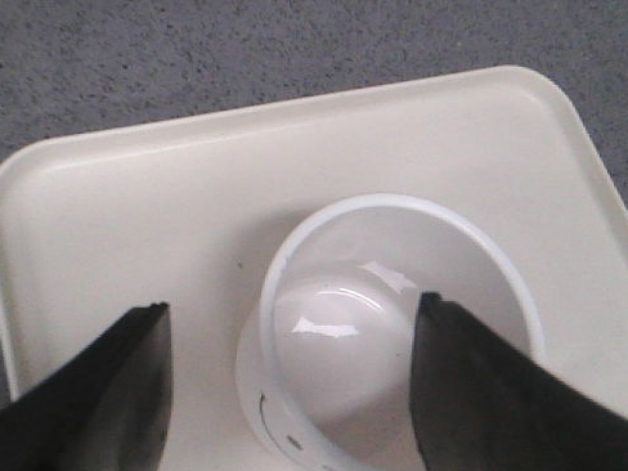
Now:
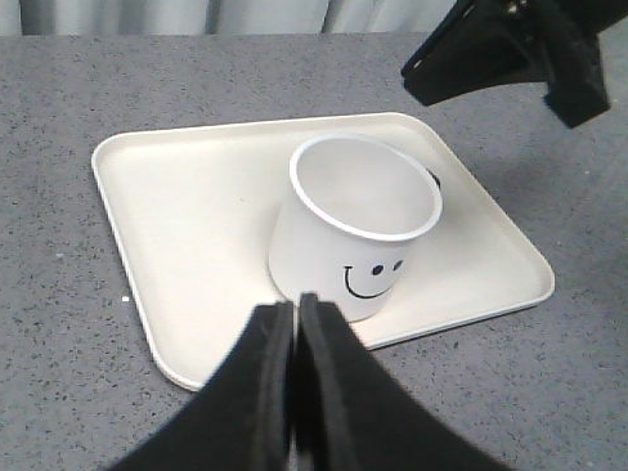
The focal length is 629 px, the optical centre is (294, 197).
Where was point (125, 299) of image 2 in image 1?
out of view
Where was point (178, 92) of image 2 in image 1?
[153, 21]
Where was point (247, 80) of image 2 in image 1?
out of view
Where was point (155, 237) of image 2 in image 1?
hidden
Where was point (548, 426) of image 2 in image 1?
out of view
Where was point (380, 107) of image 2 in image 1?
[487, 43]
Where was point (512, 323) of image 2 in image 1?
out of view
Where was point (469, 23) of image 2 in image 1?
out of view
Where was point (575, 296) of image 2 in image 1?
out of view
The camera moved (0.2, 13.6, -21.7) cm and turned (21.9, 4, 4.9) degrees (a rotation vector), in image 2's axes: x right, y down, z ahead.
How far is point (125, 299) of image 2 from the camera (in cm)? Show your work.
Same point in image 1: out of view, so can't triangulate
Depth ≈ 37.9 cm
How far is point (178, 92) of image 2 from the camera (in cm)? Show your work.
Same point in image 1: (153, 21)
Lens distortion: small
With the camera's turn undone = (153, 21) rotated by (-21.9, -4, -4.9) degrees = (106, 279)
Shift in y = 279 - 92 = 187 px
Pixels from centre = 279 - 197 = 82 px
Depth = (focal length × move down - pixels from centre × move ahead) / shift = (629 × 13.6 - 82 × (-21.7)) / 187 = (8554.4 - (-1779.4)) / 187 = 10333.8 / 187 = 55.3 cm
